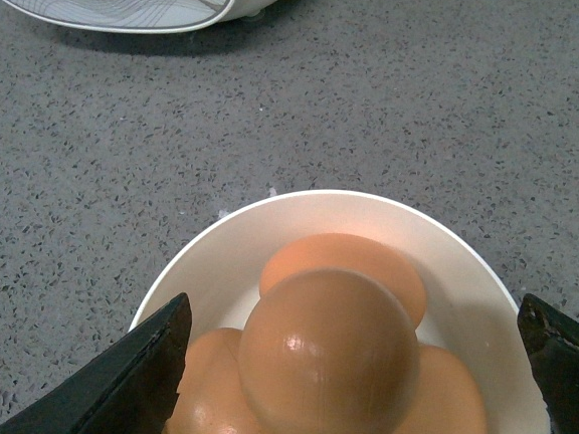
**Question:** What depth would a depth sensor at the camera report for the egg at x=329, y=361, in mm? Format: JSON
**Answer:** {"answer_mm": 77}

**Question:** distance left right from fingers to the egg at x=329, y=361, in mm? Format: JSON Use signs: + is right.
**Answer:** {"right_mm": -5}

